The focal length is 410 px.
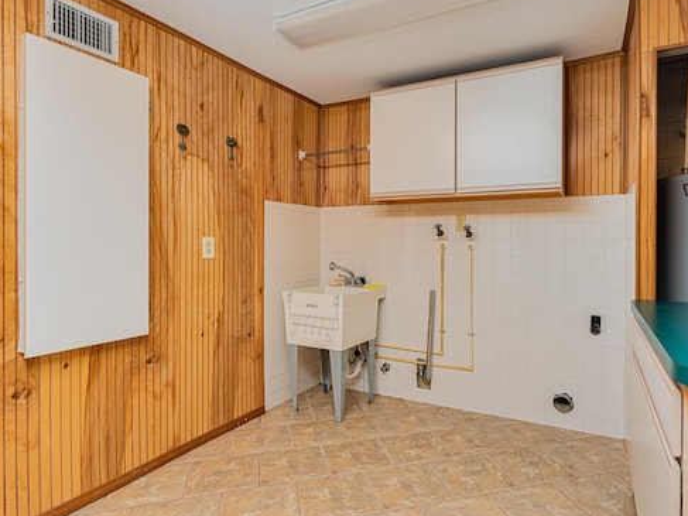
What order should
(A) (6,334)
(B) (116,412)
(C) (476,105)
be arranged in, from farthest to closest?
1. (C) (476,105)
2. (B) (116,412)
3. (A) (6,334)

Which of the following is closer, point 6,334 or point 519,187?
point 6,334

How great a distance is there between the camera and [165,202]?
230 centimetres

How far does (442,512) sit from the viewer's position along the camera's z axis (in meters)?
1.81

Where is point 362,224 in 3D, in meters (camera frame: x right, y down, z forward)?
(0.17, -0.28, 3.40)

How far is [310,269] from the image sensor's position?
347 cm

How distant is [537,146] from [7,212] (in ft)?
8.65

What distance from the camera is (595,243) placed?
2.50 meters

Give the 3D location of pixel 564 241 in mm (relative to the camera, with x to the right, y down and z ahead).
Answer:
(1473, -113, 2600)

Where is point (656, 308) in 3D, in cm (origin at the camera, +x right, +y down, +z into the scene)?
(122, 20, 149)

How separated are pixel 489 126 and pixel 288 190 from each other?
5.14 ft

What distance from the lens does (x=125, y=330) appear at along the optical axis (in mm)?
2030

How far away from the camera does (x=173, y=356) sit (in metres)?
2.36

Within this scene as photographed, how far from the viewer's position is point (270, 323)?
3039 millimetres

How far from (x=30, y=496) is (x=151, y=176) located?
1.50m

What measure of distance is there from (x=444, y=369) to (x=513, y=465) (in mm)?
940

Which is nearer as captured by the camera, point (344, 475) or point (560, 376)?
point (344, 475)

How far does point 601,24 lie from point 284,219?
2365 millimetres

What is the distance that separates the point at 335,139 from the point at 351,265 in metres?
1.11

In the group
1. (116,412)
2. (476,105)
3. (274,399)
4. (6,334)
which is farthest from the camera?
(274,399)

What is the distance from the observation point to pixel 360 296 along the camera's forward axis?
2906mm

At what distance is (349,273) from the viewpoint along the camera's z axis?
340cm
